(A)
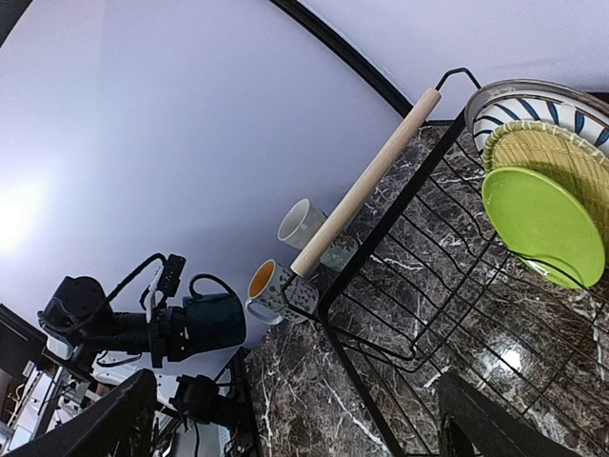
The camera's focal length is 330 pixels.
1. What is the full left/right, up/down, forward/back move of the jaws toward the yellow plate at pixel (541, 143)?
Right: 201 mm, then up: 61 mm, then forward: 157 mm.
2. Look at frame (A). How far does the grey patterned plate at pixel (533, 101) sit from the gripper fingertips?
254 mm.
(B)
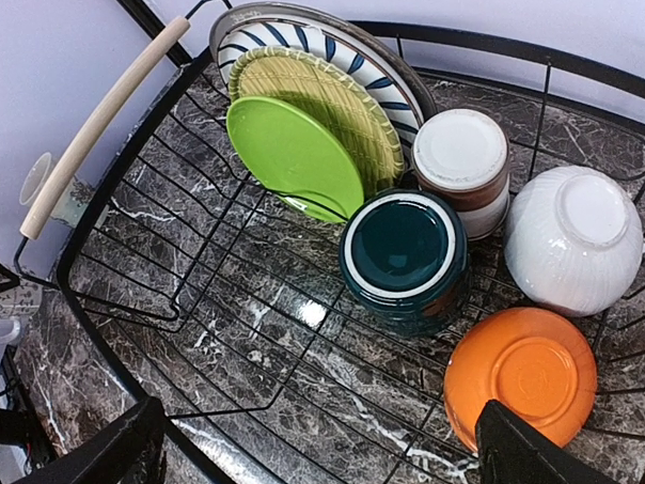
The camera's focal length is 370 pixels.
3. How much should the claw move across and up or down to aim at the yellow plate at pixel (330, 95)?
Right: 7 mm, then up: 72 mm.
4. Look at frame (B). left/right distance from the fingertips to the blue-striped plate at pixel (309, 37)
Left: 9 mm.
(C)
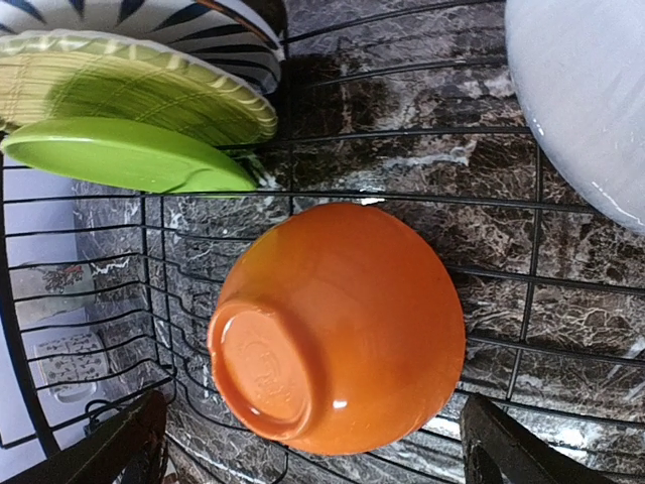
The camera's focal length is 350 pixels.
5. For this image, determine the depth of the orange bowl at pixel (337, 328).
100 mm.
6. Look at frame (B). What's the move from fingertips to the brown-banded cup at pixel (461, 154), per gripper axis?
Right: 91 mm, then up: 41 mm, then forward: 165 mm.
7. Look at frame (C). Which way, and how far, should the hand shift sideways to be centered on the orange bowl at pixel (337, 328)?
Right: 7 mm.
